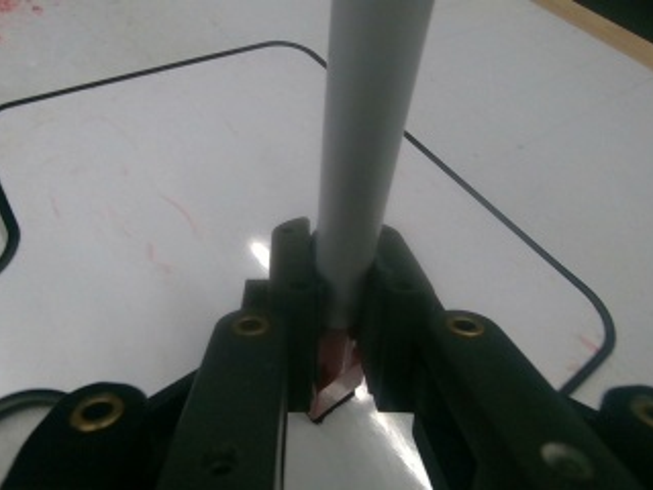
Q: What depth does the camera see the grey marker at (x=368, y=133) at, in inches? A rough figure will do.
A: roughly 3 inches
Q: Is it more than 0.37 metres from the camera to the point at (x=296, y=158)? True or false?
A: false
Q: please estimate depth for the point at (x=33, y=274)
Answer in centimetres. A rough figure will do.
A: roughly 13 centimetres
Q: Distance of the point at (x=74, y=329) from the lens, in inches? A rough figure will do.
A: roughly 5 inches
